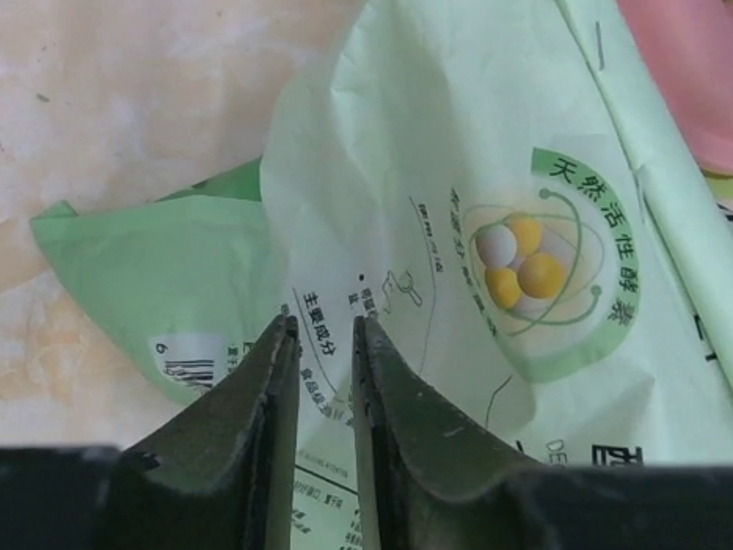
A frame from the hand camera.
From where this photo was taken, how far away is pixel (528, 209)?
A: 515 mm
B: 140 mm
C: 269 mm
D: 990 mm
B

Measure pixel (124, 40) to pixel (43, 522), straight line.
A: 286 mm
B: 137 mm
A

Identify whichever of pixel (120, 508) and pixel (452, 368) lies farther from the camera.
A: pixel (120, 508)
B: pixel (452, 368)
B

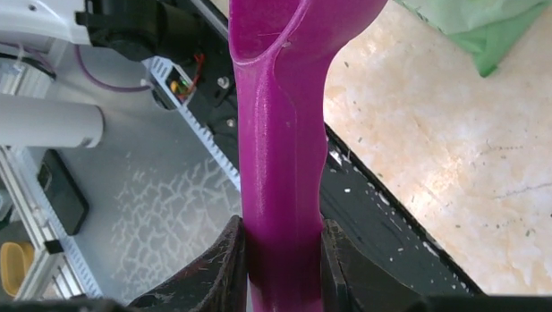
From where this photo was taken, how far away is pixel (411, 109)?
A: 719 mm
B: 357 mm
B

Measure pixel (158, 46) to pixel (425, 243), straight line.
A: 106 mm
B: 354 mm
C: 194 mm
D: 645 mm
B

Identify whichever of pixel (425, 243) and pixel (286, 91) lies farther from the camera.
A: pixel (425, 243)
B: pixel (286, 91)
A

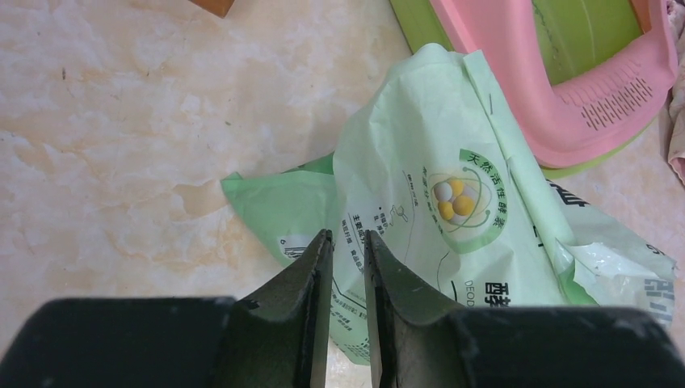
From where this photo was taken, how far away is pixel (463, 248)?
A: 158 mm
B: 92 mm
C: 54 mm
A

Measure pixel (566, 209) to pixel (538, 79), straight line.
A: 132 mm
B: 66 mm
A

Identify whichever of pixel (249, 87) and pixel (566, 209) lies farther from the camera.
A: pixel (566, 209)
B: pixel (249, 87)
B

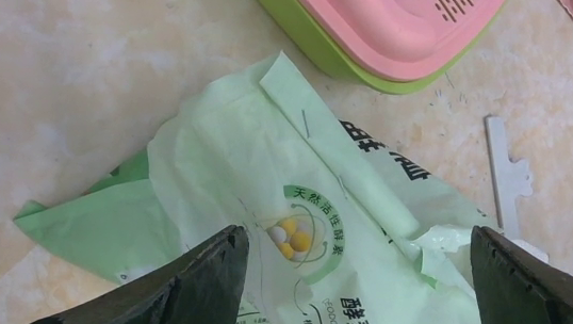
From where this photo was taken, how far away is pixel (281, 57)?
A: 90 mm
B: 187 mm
B

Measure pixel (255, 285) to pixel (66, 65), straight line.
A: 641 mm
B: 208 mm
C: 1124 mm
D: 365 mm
B

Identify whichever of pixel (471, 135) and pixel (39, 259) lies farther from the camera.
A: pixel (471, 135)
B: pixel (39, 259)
A

